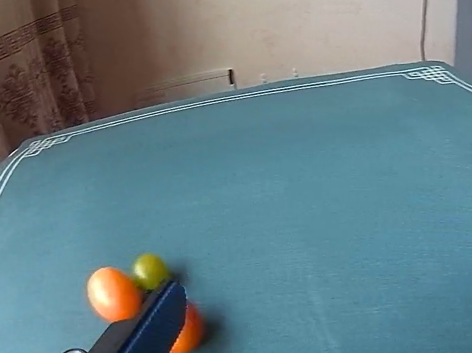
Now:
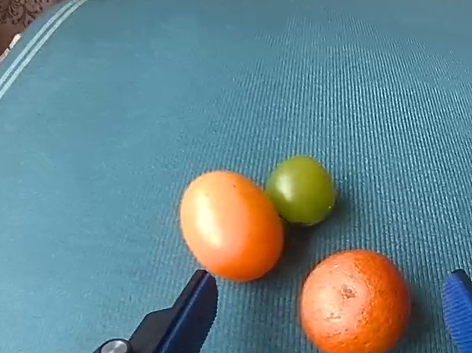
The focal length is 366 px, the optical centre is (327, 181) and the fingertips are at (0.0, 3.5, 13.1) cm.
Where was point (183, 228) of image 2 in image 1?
[91, 300]
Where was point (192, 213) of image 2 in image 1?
[93, 292]
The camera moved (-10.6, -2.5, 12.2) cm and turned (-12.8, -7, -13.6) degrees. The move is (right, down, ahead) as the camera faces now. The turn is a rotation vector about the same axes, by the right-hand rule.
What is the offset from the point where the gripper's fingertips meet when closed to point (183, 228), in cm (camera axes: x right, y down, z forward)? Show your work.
Same point in image 1: (91, 300)
Lens distortion: too large to triangulate
Estimated depth ≈ 12.7 cm
Right of the camera ≈ -5.3 cm
Down from the camera ≈ 1.7 cm
Offset = (right, down, depth) - fingertips = (-5.3, 1.7, 12.7) - (0.0, 3.5, 13.1) = (-5.3, -1.8, -0.4) cm
Would the fingertips close on that exact spot? no
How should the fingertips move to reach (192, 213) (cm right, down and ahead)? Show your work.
Same point in image 1: (93, 292)
Lens distortion: too large to triangulate
Estimated depth ≈ 12.5 cm
Right of the camera ≈ -4.8 cm
Down from the camera ≈ 1.2 cm
Offset = (right, down, depth) - fingertips = (-4.8, 1.2, 12.5) - (0.0, 3.5, 13.1) = (-4.8, -2.3, -0.6) cm
Would the fingertips close on that exact spot? no
